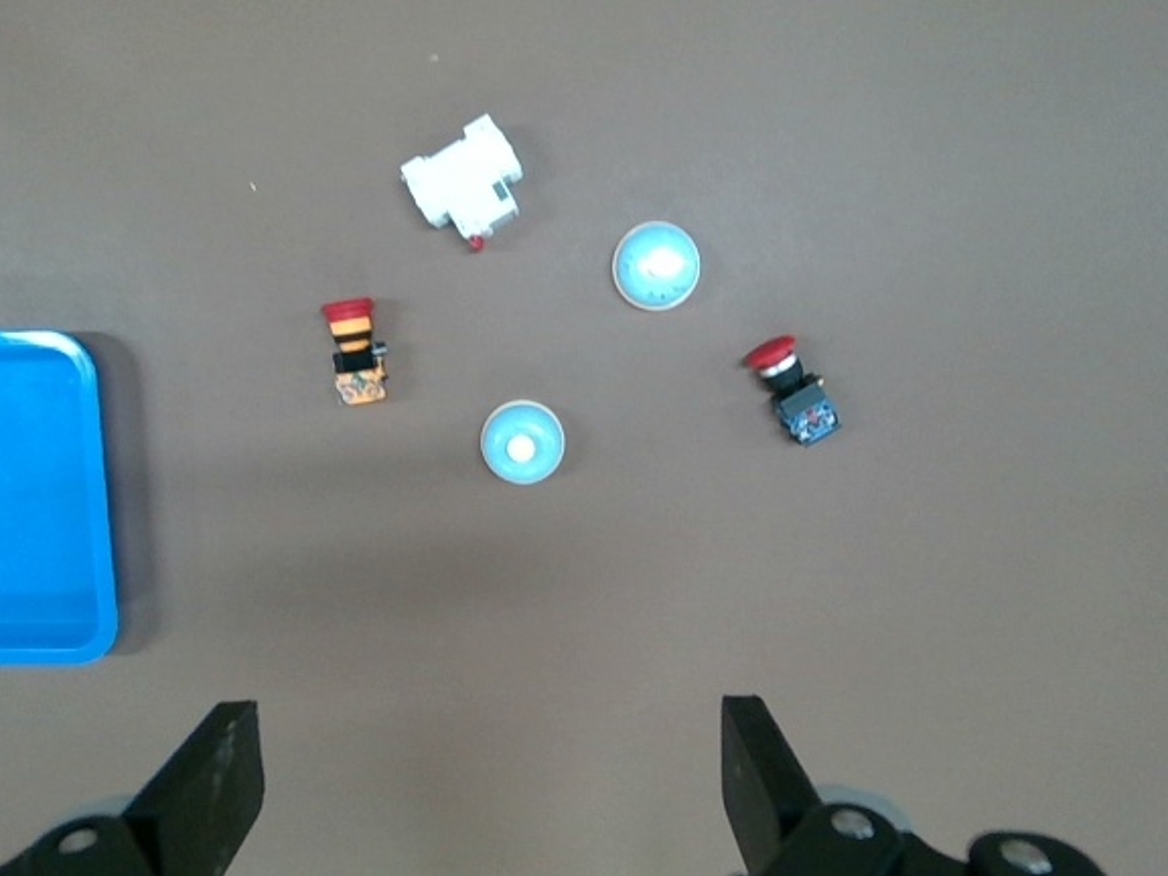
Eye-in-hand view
* **the glossy round blue bell near 655,256 depth estimate:** 55.1 centimetres.
* **gripper opening for the glossy round blue bell near 655,256:** 6.1 centimetres.
